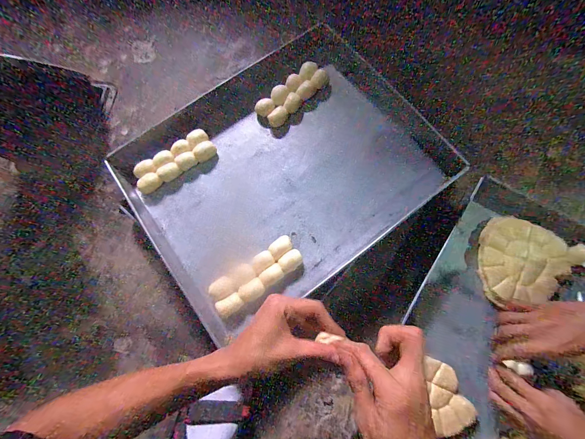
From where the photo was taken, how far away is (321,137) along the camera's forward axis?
53.4cm

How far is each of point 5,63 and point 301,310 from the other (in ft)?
1.763

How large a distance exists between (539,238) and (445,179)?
0.713ft

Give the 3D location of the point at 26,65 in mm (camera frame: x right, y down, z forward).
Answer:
(-408, -236, 407)

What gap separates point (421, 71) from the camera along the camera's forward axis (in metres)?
0.488

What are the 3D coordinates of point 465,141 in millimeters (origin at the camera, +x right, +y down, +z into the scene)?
(304, -137, 466)

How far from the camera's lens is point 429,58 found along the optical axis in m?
0.478

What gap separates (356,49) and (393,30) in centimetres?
6.9

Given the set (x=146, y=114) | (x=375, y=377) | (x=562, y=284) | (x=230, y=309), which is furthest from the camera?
(x=146, y=114)

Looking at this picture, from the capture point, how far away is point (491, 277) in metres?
0.481

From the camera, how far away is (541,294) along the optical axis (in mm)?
473

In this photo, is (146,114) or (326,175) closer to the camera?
(326,175)

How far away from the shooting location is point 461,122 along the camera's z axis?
0.470 m

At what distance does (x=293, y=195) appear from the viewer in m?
0.504

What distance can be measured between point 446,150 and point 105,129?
68.7 centimetres

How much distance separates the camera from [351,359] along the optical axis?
26.3 centimetres

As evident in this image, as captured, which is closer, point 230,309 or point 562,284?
point 230,309

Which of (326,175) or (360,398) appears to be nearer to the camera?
(360,398)

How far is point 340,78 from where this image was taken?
536 mm

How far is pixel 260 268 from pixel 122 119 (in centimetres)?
46.4

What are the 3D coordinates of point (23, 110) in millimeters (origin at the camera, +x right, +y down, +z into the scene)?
(-413, -166, 407)

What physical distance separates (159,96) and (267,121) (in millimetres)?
283

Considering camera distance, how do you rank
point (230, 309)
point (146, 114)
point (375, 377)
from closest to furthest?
point (375, 377) < point (230, 309) < point (146, 114)
